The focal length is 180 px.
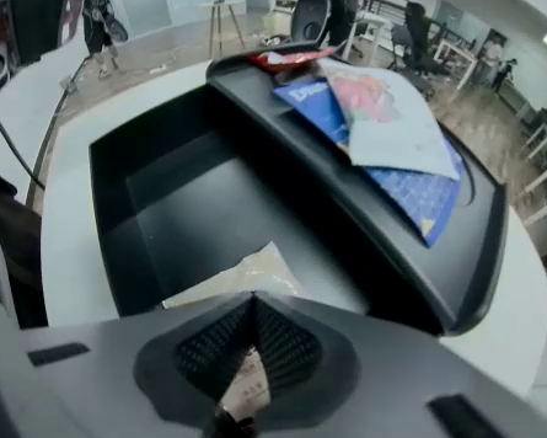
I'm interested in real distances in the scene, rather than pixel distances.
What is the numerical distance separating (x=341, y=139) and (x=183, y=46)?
3664 mm

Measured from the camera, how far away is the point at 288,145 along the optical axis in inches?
3.98

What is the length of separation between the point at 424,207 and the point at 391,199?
2.1 cm

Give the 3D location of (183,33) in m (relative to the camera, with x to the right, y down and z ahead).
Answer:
(-1.731, -3.669, 2.394)

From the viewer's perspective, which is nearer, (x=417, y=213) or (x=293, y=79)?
(x=417, y=213)

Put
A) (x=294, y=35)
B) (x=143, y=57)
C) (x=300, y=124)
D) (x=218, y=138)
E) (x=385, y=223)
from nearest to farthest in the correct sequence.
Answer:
(x=385, y=223)
(x=300, y=124)
(x=218, y=138)
(x=294, y=35)
(x=143, y=57)

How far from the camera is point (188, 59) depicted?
180.3cm

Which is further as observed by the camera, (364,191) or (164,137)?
(164,137)

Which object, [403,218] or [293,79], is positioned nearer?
[403,218]

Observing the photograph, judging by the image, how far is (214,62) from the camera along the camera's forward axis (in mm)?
120

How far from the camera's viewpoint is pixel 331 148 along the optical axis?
0.099 metres

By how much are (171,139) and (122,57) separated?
4.161 m

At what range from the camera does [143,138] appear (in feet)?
0.470

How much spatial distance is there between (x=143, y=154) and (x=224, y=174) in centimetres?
9.0

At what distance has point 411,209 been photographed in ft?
0.280

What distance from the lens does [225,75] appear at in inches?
4.95

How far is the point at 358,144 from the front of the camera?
0.088 meters

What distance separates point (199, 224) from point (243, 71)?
13.8 cm

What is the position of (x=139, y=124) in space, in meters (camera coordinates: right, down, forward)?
(-0.122, -0.085, 0.131)

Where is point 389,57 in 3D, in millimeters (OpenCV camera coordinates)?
(2167, -2818, 2355)

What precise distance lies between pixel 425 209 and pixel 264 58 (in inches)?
6.58

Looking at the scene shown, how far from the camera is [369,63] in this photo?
1.581 metres

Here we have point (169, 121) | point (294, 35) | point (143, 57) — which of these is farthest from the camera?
point (143, 57)
